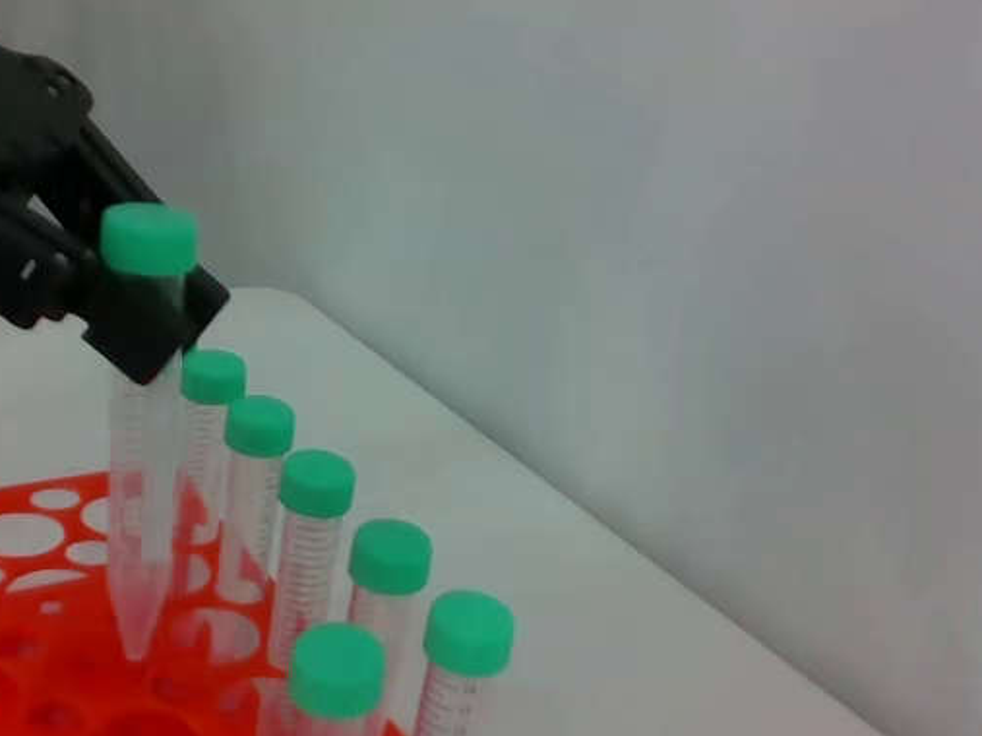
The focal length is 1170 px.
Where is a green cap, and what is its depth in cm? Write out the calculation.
Pixel: (339, 659)
Endpoints: (329, 717), (345, 625)
Apparent size = √((345 − 329)² + (717 − 625)²) = 93 px
Physical size ≈ 2.2 cm
Depth = focal length × physical size ÷ apparent size = 1170 × 2.2 ÷ 93 = 27.7 cm
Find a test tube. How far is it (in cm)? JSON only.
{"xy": [469, 636], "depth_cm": 28.0}
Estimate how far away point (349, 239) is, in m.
0.689
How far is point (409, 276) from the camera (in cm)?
64.7
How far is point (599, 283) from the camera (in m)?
0.533
